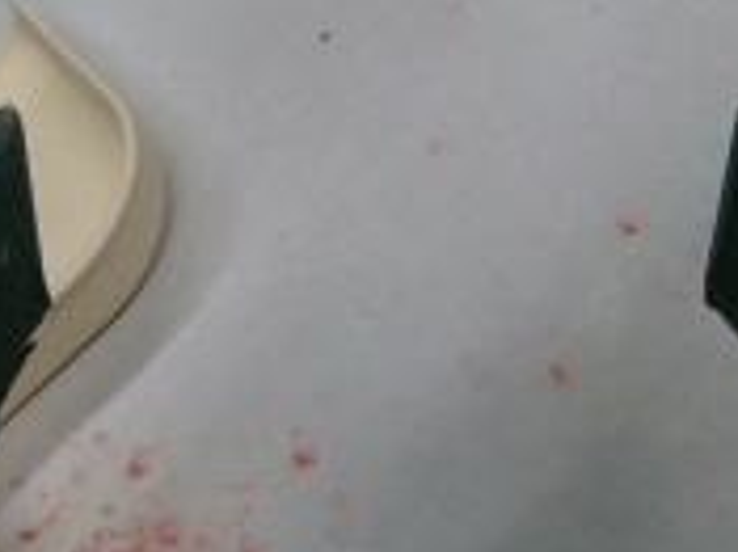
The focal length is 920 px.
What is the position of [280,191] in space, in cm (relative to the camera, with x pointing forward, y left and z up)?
(18.9, 1.9, 1.8)

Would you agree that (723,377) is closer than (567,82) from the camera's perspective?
Yes

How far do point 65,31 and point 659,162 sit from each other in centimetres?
15.8

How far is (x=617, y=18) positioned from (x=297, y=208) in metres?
0.075

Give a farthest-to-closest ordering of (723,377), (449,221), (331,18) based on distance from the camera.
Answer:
(331,18)
(449,221)
(723,377)

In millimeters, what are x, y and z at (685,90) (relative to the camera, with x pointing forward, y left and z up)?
(170, -58, 35)

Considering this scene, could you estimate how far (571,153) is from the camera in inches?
6.77

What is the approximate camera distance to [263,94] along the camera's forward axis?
0.204 m

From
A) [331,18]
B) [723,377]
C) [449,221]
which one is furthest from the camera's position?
[331,18]

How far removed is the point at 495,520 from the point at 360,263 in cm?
5.4

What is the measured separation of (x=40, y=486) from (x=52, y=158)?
3.12 inches

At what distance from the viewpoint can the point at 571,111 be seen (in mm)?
176

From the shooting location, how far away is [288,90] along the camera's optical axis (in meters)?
0.202

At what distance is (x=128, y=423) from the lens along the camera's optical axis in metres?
0.174

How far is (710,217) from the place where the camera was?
0.158m

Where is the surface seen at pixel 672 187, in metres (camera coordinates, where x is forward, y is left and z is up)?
(0.162, -0.053, 0.016)

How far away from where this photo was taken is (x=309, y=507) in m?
0.156

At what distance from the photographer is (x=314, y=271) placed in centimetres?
17.7

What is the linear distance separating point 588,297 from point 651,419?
0.077 feet

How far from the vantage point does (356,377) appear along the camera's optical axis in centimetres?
16.4

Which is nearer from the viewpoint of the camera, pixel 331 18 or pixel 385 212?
pixel 385 212

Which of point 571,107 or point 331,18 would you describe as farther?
point 331,18
